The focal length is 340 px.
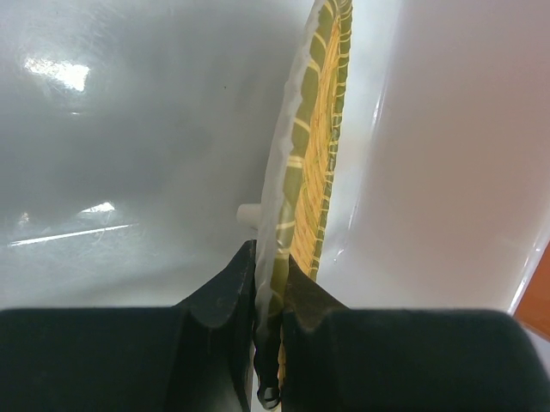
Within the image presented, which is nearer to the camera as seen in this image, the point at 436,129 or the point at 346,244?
the point at 436,129

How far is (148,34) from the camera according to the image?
14.4 centimetres

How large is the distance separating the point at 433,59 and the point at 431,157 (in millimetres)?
64

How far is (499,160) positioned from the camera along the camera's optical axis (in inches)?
8.14

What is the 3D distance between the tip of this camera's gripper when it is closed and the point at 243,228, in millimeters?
71

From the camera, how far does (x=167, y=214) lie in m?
0.18

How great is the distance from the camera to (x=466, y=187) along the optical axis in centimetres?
22.2

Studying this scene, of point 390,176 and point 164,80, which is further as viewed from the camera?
point 390,176

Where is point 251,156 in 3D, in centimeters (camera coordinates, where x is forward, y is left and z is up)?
(20.1, 1.0, 3.1)

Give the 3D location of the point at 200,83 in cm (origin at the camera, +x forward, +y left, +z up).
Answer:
(16.6, 3.3, 6.2)

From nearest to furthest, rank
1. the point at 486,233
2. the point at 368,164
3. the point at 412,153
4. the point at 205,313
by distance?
the point at 205,313 < the point at 486,233 < the point at 412,153 < the point at 368,164

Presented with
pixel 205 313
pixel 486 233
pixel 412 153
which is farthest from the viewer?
pixel 412 153

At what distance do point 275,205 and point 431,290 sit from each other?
7.85 inches

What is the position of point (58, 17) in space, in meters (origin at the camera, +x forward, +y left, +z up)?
(0.124, 0.078, 0.071)

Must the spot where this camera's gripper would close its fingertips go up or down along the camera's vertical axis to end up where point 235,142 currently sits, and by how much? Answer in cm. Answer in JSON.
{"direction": "up", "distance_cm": 5.5}

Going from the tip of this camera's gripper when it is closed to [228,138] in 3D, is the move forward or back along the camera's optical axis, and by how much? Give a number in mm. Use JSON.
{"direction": "forward", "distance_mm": 37}

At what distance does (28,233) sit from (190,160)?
8.0cm

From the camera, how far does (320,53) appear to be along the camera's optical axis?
0.358ft

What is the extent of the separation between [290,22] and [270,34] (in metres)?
0.01

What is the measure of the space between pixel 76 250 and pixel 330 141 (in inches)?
5.99

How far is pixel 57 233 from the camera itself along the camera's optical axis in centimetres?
15.1

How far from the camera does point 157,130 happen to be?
16.1cm

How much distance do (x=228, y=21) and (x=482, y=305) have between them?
238 mm

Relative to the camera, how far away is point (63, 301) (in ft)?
0.54

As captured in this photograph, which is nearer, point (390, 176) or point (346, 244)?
point (390, 176)

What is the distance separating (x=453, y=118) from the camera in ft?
0.72

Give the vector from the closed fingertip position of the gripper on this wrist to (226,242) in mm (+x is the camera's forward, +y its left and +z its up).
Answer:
(65, 25, -3)
